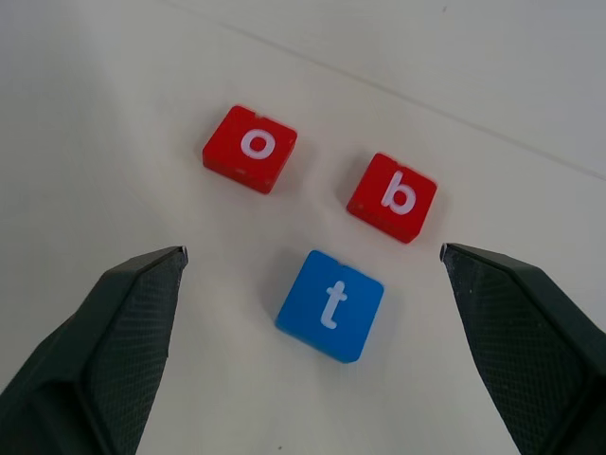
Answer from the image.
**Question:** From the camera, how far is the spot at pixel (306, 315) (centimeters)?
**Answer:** 14.2 centimeters.

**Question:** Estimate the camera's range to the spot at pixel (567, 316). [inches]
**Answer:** 2.5 inches.

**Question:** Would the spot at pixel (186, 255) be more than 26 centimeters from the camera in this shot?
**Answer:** No.

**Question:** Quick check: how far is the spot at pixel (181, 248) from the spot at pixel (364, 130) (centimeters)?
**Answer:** 12.2 centimeters.

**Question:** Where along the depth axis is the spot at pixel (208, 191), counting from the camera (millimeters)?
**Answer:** 167 millimeters.

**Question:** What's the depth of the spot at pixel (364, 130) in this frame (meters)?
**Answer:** 0.192 meters.

